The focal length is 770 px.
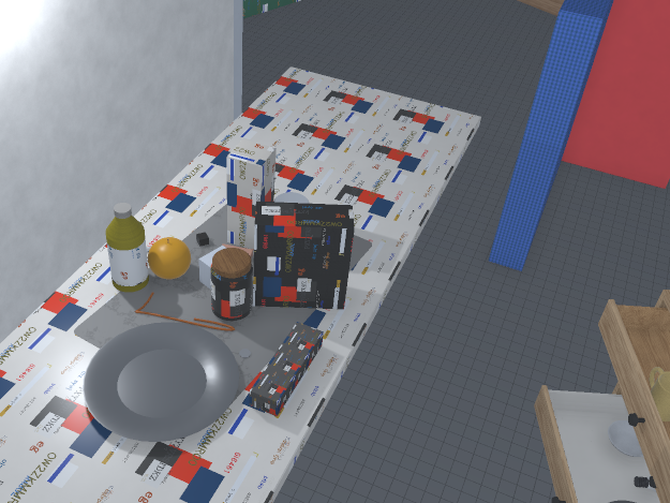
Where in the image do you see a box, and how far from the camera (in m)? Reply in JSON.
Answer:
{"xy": [248, 188], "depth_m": 1.444}

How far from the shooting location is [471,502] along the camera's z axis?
200.3 cm

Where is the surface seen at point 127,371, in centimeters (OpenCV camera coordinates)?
(-34.5, 20.0, 126.7)

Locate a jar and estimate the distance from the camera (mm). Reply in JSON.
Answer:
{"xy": [232, 284], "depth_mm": 1318}

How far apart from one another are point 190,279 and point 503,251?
59.48 inches

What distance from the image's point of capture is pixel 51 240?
166.0 centimetres

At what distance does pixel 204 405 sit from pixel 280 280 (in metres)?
0.272

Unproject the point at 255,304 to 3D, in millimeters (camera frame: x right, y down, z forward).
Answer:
(-146, 96, 1413)

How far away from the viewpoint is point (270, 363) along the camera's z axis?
1.267m

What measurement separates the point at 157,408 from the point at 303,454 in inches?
36.26

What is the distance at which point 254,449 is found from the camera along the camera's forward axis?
46.43 inches

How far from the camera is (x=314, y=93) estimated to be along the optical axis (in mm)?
2044

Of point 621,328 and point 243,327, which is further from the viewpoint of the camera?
point 621,328

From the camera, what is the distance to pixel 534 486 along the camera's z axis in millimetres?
2059

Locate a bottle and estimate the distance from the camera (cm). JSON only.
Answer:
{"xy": [127, 250], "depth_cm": 135.1}

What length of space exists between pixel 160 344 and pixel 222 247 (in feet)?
0.758

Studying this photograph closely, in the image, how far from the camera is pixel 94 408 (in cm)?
119.3

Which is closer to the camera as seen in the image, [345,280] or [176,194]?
[345,280]

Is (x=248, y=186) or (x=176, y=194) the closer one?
(x=248, y=186)

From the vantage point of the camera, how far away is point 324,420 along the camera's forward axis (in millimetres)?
2156
